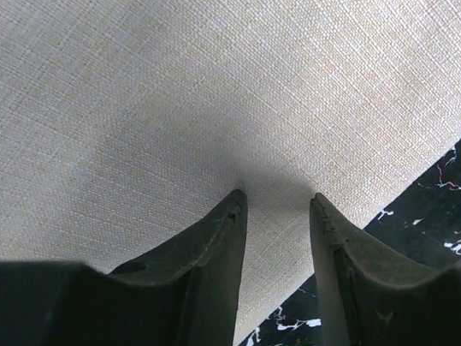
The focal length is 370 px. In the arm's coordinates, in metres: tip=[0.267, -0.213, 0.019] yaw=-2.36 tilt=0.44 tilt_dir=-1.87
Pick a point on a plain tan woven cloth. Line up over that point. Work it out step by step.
Plain tan woven cloth: at (161, 74)
Spot straight below the gripper: (273, 191)
Gap right in the image ~ -0.033 m
Gap up in the image ~ 0.057 m
Image right, in the arm's axes = (cos(yaw), sin(yaw)) = (cos(-2.36), sin(-2.36)) = (-0.710, -0.704)
Image up, in the arm's axes = (-sin(yaw), cos(yaw)) = (0.704, -0.710)
Move = gap right * image right + gap up * image up = -0.033 * (-0.710, -0.704) + 0.057 * (0.704, -0.710) = (0.064, -0.017) m
New position = tip + move = (0.267, -0.213) + (0.064, -0.017) = (0.331, -0.230) m
Length of the move = sqrt(0.064**2 + (-0.017)**2) = 0.066 m
Lined up before the move (within 0.02 m)? 0.066 >= 0.02, so no
